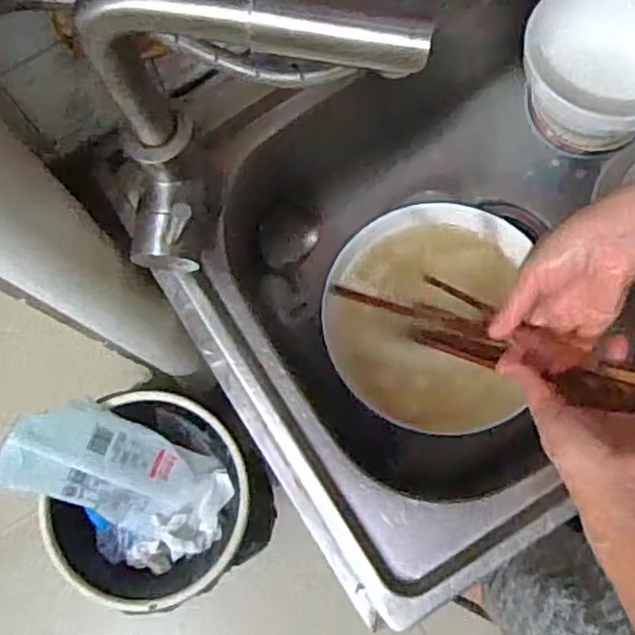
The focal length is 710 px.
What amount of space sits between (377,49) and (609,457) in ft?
0.851

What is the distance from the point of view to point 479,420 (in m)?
0.583

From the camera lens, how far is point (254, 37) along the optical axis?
0.283 m

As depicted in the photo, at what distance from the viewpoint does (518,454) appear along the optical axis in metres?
0.614

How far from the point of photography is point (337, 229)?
0.679 m

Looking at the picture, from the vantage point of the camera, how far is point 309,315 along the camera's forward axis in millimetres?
659

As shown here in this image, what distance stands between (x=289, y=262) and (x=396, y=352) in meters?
0.132

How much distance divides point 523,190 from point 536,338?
0.237 metres

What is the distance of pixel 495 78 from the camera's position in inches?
26.56

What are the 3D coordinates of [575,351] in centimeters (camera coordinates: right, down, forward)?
(17.8, 2.3, 49.4)

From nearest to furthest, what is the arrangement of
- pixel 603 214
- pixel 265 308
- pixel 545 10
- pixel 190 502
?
pixel 603 214
pixel 545 10
pixel 265 308
pixel 190 502

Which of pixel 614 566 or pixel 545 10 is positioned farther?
pixel 545 10

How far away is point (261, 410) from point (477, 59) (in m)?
0.383

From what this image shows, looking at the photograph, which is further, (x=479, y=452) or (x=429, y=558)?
(x=479, y=452)

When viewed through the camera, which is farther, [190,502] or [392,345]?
[190,502]

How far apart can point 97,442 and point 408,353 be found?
18.02 inches

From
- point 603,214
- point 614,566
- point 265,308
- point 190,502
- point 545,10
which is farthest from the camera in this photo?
point 190,502

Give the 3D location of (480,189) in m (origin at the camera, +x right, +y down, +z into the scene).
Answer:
(0.159, -0.125, 0.694)

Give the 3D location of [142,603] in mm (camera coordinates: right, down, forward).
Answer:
(-211, 345, 873)

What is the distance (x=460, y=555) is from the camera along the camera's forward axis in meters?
0.473

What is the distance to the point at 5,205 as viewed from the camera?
0.439 metres

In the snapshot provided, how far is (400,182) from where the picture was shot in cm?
68.7

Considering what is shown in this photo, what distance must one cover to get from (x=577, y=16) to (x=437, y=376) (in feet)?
1.029
